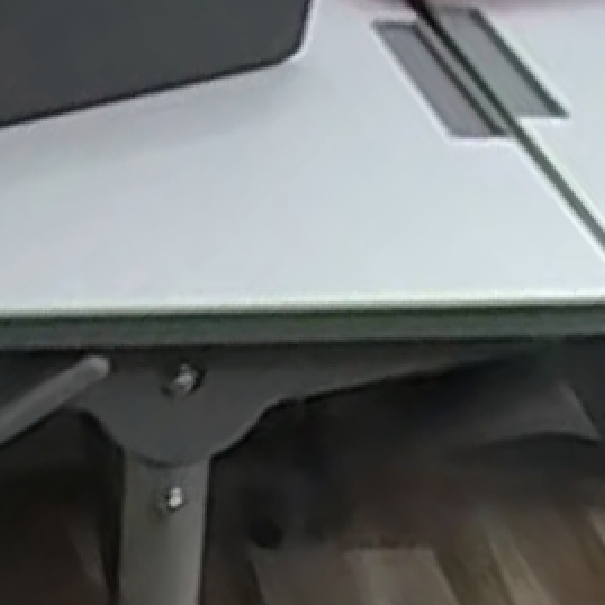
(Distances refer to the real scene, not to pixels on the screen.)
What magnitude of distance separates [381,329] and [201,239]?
14.15 inches

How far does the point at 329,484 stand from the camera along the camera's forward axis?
1775 millimetres

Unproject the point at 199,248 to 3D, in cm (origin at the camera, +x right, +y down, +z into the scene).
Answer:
(-7.7, -4.0, 118.2)

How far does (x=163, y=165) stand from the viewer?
1077mm

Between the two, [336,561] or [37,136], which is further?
[336,561]

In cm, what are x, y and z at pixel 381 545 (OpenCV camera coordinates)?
(8.4, 26.0, 169.7)

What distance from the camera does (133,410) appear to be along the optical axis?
0.859m

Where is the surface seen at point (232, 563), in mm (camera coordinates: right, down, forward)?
(-77, 289, 1747)

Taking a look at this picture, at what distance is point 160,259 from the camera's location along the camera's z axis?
1.166 m

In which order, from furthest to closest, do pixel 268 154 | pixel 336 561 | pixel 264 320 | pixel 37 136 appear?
pixel 336 561
pixel 268 154
pixel 37 136
pixel 264 320

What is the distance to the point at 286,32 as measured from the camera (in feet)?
3.513

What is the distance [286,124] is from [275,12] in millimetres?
99

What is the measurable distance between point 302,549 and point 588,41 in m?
0.689

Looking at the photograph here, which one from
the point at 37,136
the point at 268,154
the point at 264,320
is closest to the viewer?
the point at 264,320

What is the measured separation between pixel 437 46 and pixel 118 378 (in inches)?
19.34

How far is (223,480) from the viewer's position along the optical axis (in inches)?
68.00

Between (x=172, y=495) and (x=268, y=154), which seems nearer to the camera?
(x=172, y=495)

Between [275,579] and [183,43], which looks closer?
[183,43]

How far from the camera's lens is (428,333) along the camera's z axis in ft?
2.743

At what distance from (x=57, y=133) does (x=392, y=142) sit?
0.995 feet

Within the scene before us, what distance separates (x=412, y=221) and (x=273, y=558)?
0.613 meters

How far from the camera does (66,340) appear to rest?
2.726ft

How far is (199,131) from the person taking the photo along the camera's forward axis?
1.072 metres
